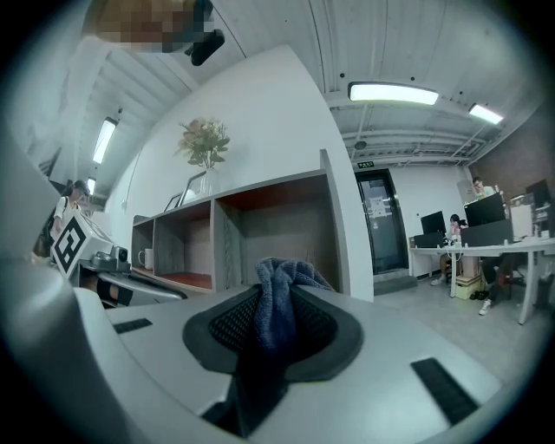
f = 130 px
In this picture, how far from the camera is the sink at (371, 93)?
Can't see any sink
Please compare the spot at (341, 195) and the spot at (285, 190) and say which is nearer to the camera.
The spot at (285, 190)
